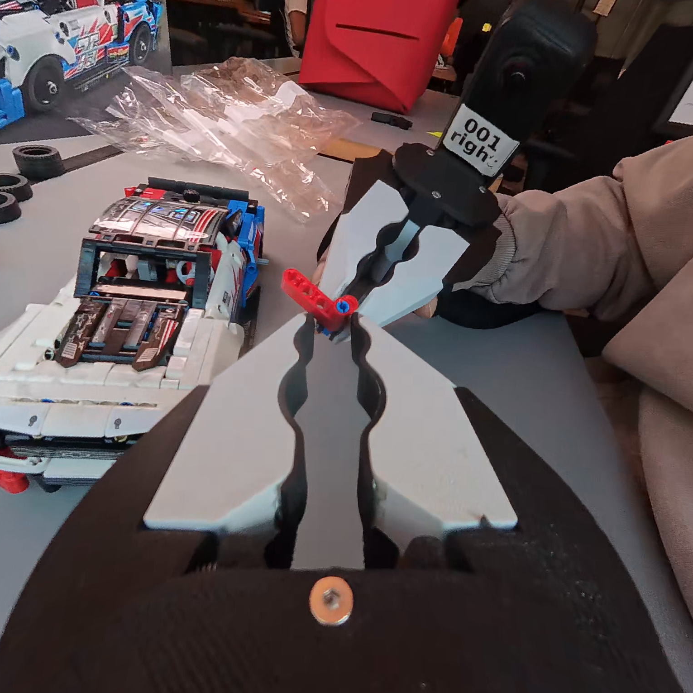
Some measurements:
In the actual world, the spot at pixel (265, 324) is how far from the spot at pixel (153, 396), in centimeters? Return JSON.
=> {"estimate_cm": 13}
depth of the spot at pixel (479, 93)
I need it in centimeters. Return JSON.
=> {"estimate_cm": 20}
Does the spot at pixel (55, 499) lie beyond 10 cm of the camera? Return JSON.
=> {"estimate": true}
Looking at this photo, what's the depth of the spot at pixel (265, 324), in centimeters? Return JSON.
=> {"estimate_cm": 29}
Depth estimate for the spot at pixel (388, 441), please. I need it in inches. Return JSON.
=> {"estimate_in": 3}
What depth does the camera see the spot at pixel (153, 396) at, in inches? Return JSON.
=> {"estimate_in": 6}
